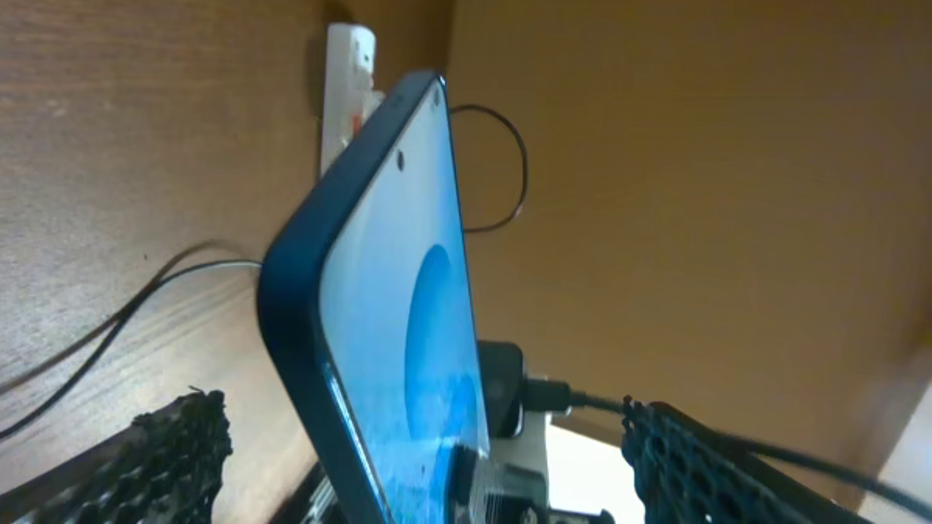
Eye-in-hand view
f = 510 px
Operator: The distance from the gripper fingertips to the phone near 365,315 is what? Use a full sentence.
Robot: The distance from the fingertips to the phone near 365,315 is 36 mm.
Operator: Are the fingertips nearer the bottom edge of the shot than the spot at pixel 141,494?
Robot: No.
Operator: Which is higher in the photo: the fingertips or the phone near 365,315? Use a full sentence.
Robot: The phone near 365,315 is higher in the photo.
